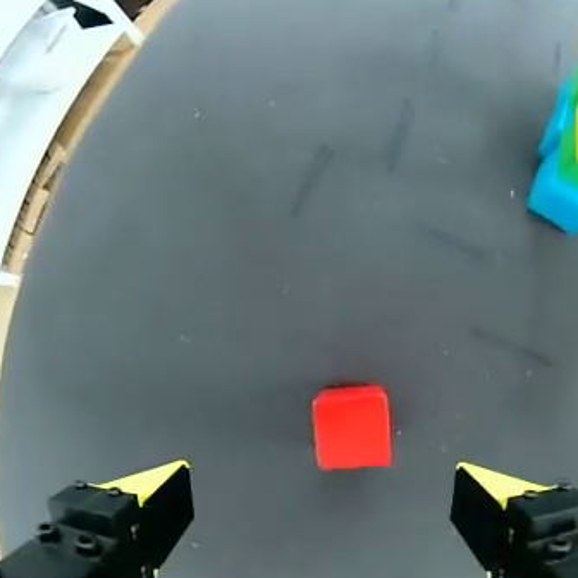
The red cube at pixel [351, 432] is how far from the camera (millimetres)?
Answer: 141 millimetres
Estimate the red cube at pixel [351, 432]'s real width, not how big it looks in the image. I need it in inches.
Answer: 1.2 inches
